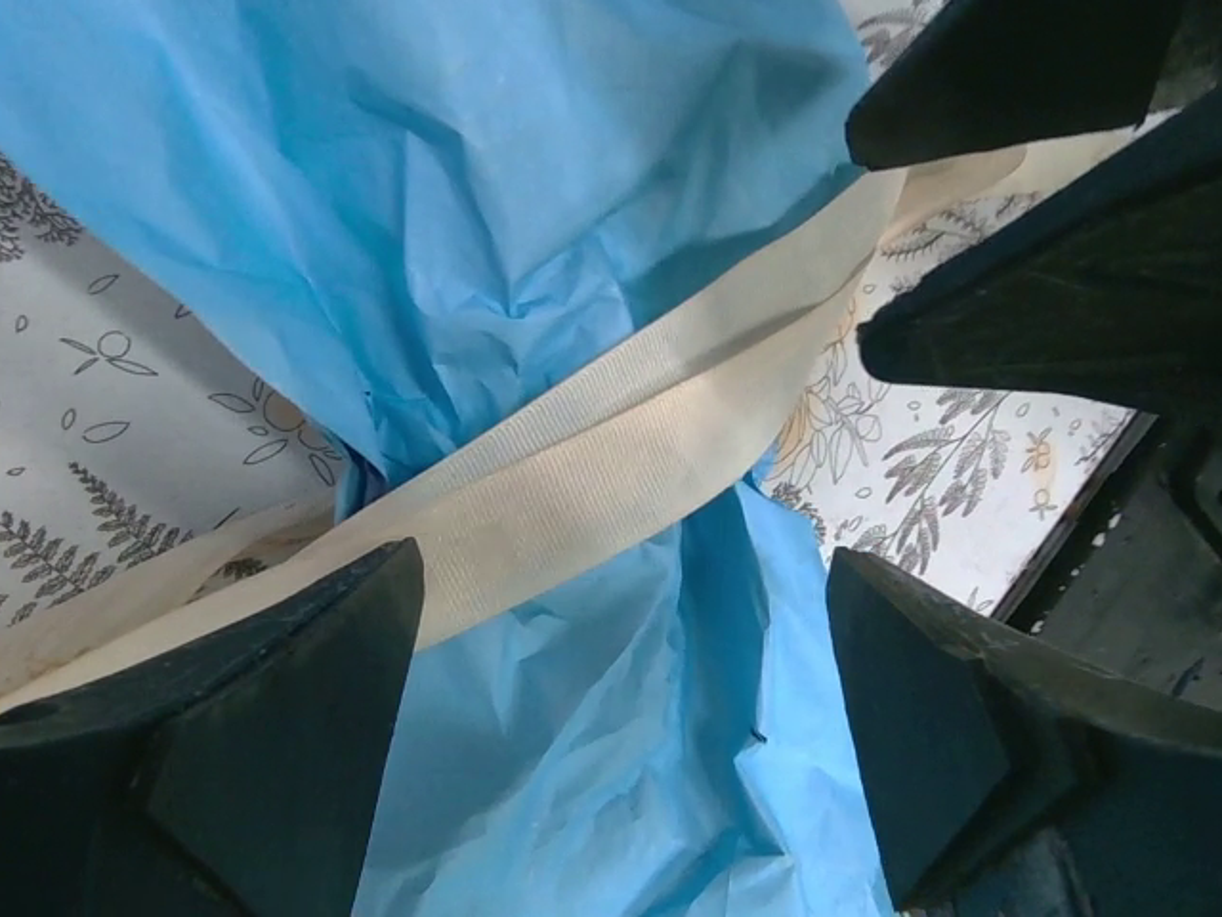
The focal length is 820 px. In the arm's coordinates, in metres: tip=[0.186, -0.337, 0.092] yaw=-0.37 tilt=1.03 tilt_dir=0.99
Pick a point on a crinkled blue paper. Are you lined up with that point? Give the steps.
Crinkled blue paper: pixel (426, 190)
Spot straight below the gripper: (604, 570)
Offset right in the image: about -0.036 m
Offset up in the image: about 0.065 m
Image right, in the arm's axes = (cos(yaw), sin(yaw)) = (cos(-0.37), sin(-0.37)) = (0.932, -0.362)
Image up, in the arm's axes = (-sin(yaw), cos(yaw)) = (0.362, 0.932)
Move = offset right * image right + offset up * image up = -0.036 * (0.932, -0.362) + 0.065 * (0.362, 0.932) = (-0.010, 0.074) m
Target = tip + move = (0.186, -0.337) + (-0.010, 0.074) = (0.176, -0.263) m
Length of the move = sqrt((-0.010)^2 + 0.074^2) = 0.075 m
Lined up (within 0.02 m)? 0.075 >= 0.02, so no
